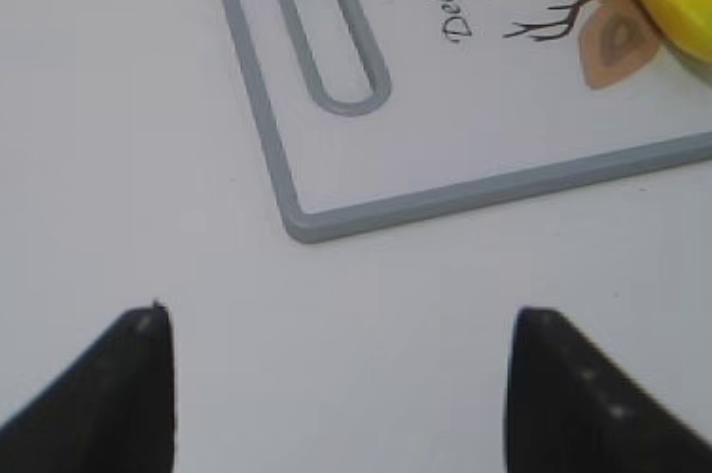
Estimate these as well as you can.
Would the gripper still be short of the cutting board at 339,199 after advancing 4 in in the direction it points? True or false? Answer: true
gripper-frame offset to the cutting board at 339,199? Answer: right: 0.1 in, down: 3.8 in and forward: 10.5 in
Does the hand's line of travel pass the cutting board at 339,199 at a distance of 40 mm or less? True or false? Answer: false
